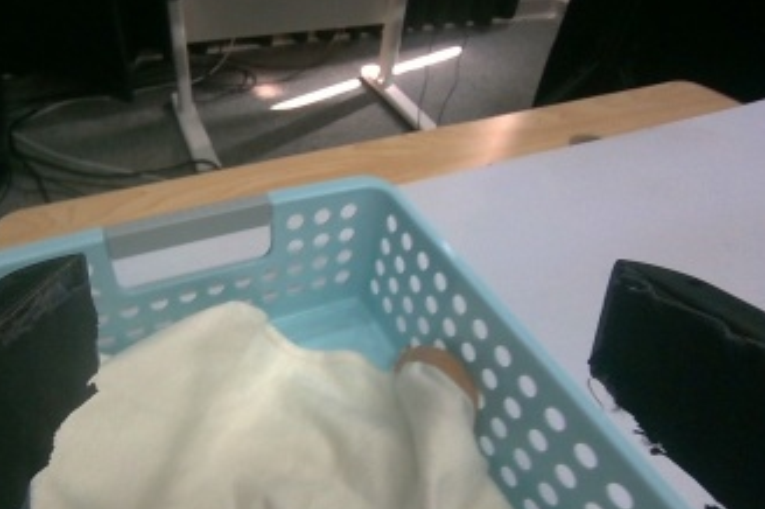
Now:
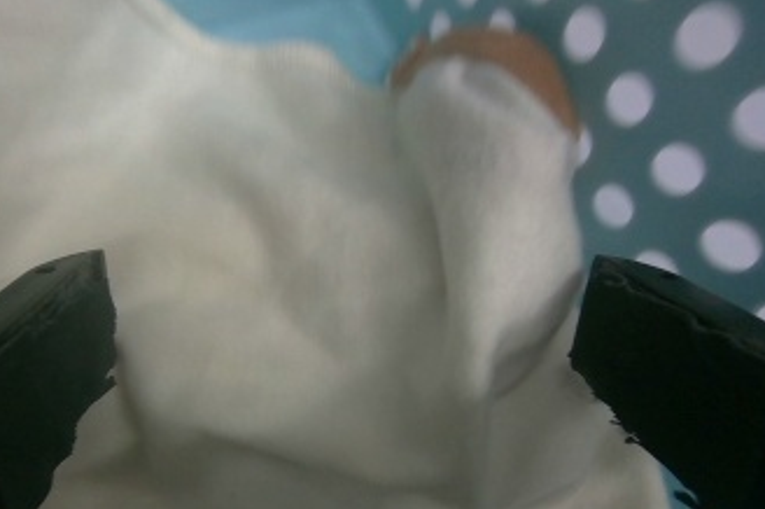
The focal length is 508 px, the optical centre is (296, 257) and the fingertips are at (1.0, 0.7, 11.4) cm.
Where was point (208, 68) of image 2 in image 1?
[299, 363]
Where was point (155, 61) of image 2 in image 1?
[273, 360]
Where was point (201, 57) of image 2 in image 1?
[295, 357]
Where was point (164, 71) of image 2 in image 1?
[277, 364]
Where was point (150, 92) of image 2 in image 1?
[270, 375]
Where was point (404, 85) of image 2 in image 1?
[398, 371]
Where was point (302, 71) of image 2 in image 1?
[346, 363]
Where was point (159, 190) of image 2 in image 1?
[279, 422]
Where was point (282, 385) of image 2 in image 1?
out of view
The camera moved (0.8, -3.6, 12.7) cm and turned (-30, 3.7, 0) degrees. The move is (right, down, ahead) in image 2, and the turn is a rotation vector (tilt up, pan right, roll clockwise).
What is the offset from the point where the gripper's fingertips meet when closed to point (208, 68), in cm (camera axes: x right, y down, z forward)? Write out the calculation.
Same point in image 1: (299, 363)
Lens distortion: small
Without the rotation = (299, 363) rotated by (30, -3.7, 0) degrees = (265, 90)
Parallax in x = 265 − 208 = 57 px
Pixels from centre = 265 − 296 = -31 px
Depth = (focal length × move right − pixels from centre × move ahead) ÷ parallax = (508 × 0.8 − (-31) × 12.7) ÷ 57 = (406.4 − (-393.7)) ÷ 57 = 800.1 ÷ 57 = 14.0 cm
Right of the camera = (x − centre x) × depth ÷ focal length = (208 − 296) × 14.0 ÷ 508 = -2.4 cm
Down from the camera = (y − centre y) × depth ÷ focal length = (68 − 257) × 14.0 ÷ 508 = -5.2 cm
Offset = (right, down, depth) − fingertips = (-2.4, -5.2, 14.0) − (1.0, 0.7, 11.4) = (-3.4, -5.9, 2.6) cm
Between the fingers? no
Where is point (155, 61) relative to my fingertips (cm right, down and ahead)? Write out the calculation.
Same point in image 1: (273, 360)
Lens distortion: small
Without the rotation = (273, 360) rotated by (30, -3.7, 0) degrees = (238, 86)
Parallax in x = 238 − 155 = 83 px
Pixels from centre = 238 − 296 = -58 px
Depth = (focal length × move right − pixels from centre × move ahead) ÷ parallax = (508 × 0.8 − (-58) × 12.7) ÷ 83 = (406.4 − (-736.6)) ÷ 83 = 1143 ÷ 83 = 13.8 cm
Right of the camera = (x − centre x) × depth ÷ focal length = (155 − 296) × 13.8 ÷ 508 = -3.8 cm
Down from the camera = (y − centre y) × depth ÷ focal length = (61 − 257) × 13.8 ÷ 508 = -5.3 cm
Offset = (right, down, depth) − fingertips = (-3.8, -5.3, 13.8) − (1.0, 0.7, 11.4) = (-4.8, -6.0, 2.4) cm
Between the fingers? no
